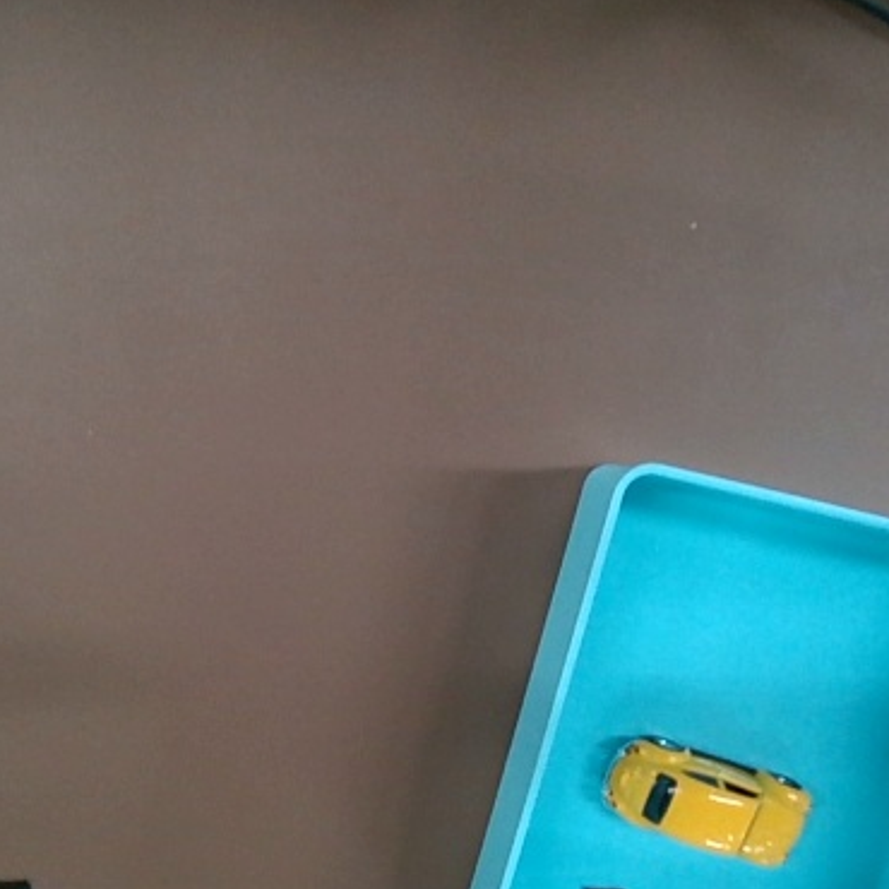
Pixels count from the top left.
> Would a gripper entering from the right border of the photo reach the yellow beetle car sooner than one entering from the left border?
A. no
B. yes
B
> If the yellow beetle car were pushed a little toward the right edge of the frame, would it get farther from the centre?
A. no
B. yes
B
